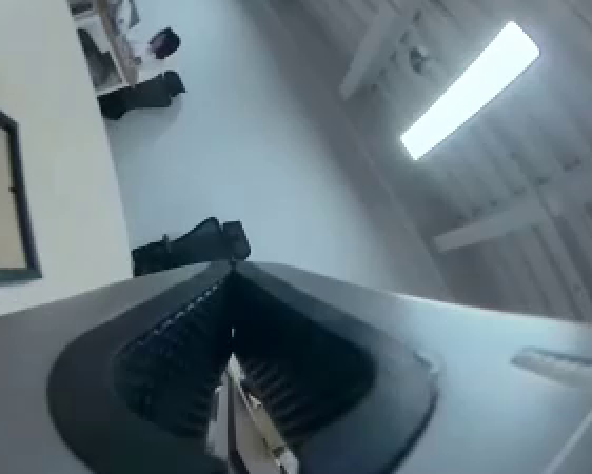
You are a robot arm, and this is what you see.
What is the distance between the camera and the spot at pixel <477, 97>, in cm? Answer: 124.9 centimeters
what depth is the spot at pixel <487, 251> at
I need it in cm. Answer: 237.1 centimeters
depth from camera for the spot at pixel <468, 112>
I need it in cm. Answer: 133.1 centimeters
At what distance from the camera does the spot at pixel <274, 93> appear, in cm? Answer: 251.5 centimeters
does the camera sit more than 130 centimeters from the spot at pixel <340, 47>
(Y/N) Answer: Y
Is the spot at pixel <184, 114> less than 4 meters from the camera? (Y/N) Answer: Y
